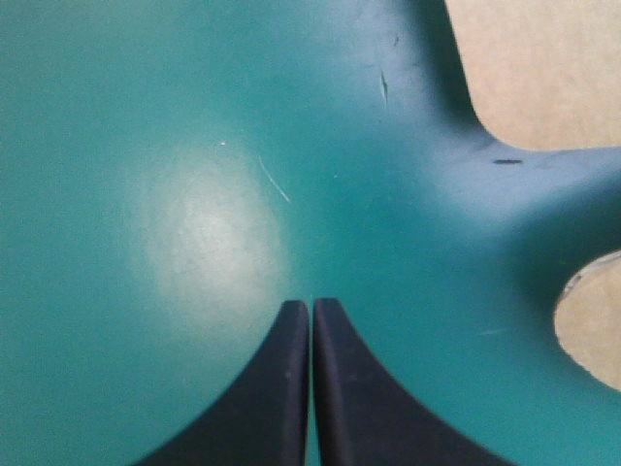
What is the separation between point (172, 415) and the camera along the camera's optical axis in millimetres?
212

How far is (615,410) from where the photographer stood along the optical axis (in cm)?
17.6

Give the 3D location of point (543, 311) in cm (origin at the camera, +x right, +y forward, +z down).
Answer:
(8.6, 17.6, 3.7)

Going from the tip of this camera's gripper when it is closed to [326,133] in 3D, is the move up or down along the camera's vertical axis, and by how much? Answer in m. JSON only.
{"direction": "up", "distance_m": 0.060}

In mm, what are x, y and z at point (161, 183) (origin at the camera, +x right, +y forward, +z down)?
(-59, 196, -11)

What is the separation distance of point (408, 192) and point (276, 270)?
0.199 ft

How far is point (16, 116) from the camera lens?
7.99 inches

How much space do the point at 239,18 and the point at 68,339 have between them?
156mm

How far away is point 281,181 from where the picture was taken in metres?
0.19

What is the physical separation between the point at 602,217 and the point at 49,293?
0.730 feet

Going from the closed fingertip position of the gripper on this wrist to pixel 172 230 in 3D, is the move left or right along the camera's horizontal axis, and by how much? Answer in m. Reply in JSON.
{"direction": "left", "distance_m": 0.057}

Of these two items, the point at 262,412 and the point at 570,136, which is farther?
the point at 570,136

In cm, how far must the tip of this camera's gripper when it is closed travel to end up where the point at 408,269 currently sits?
7.3

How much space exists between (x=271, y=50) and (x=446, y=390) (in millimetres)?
146

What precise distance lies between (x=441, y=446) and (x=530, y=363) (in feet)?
0.45

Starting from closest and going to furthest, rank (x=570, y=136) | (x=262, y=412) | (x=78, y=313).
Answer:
(x=262, y=412) → (x=570, y=136) → (x=78, y=313)

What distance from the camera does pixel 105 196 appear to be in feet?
0.66

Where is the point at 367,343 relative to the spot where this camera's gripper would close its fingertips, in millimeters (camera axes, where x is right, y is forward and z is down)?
(22, 70, 21)

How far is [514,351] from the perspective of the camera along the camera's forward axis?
0.589ft

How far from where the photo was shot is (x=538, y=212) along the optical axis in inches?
6.72

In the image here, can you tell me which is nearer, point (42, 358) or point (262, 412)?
point (262, 412)

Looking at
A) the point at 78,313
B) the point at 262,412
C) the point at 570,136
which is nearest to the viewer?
the point at 262,412

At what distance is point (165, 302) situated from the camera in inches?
8.03

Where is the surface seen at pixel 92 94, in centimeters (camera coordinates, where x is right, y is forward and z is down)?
(-8.6, 19.5, -4.6)

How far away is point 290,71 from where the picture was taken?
0.588 ft
